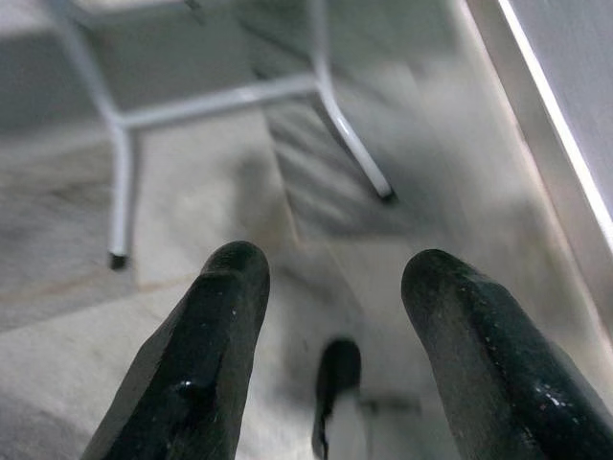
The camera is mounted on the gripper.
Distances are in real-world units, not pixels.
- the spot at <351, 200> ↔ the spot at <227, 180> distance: 9 inches.
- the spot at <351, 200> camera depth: 29 inches.
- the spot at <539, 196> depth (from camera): 30 inches.
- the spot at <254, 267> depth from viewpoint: 4 inches.
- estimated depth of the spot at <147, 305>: 27 inches.
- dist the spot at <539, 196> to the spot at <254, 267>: 32 inches.
